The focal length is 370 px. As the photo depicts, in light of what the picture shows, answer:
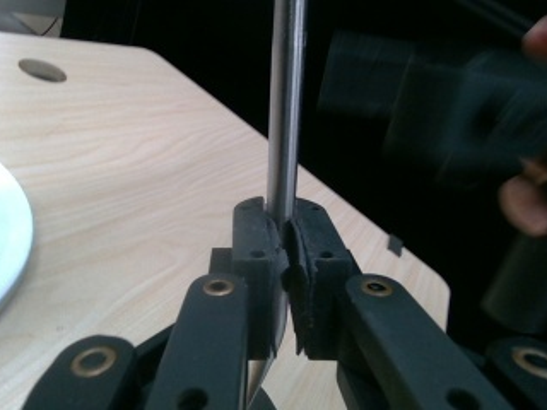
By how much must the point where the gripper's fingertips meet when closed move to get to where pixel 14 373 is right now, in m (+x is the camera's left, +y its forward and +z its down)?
(0.128, 0.059, 0.076)

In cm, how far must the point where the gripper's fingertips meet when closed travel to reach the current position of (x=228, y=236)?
23.6

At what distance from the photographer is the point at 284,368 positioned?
0.865ft

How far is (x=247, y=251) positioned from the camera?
82 millimetres

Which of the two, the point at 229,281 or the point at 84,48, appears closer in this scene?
the point at 229,281

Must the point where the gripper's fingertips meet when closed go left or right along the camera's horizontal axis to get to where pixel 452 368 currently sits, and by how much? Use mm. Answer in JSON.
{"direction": "right", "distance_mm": 26}

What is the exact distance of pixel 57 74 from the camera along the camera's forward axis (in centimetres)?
40.8

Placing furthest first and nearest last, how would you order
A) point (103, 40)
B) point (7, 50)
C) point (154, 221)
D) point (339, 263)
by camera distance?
1. point (103, 40)
2. point (7, 50)
3. point (154, 221)
4. point (339, 263)

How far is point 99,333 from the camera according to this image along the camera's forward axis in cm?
21.1

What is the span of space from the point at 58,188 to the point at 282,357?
21.5 cm

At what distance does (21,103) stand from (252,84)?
1024 millimetres

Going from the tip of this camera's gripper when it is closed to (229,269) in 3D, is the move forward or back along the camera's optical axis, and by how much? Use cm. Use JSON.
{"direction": "back", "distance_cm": 3.0}

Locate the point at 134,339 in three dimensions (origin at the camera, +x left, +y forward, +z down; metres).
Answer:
(0.085, 0.220, 0.082)

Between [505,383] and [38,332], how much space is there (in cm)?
21.6

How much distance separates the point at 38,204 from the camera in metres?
0.256

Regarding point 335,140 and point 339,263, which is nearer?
point 339,263

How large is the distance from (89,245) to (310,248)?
0.724ft

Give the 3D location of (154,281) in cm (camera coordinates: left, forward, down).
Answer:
(8.6, 26.1, 5.5)

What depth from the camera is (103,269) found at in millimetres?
245

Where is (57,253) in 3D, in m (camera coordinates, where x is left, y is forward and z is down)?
(0.144, 0.235, 0.033)

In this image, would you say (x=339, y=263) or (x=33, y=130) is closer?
(x=339, y=263)

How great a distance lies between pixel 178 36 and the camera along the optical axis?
1.340 m

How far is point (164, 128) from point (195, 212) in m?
0.148

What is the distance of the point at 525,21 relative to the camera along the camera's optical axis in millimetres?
937

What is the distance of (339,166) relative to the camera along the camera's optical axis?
3.987ft

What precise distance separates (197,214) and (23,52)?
293mm

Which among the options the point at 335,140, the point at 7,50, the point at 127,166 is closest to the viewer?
the point at 127,166
